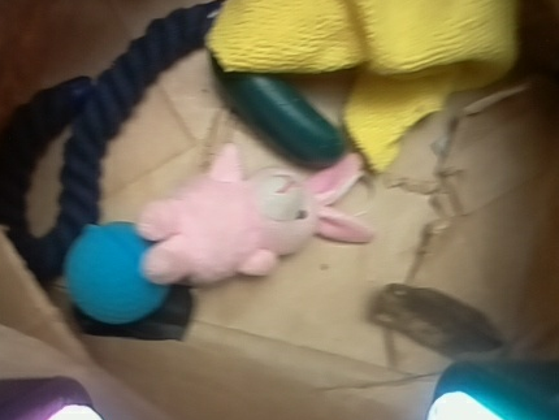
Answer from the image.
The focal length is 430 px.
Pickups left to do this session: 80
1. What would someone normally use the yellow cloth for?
wiping or cleaning
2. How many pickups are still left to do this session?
80 pickups
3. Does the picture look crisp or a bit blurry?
a bit blurry
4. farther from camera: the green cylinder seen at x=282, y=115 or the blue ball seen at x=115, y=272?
green cylinder
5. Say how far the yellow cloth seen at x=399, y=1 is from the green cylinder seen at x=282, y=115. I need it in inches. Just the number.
2.3
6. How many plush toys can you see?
one
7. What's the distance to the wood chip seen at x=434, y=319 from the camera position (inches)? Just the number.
7.5
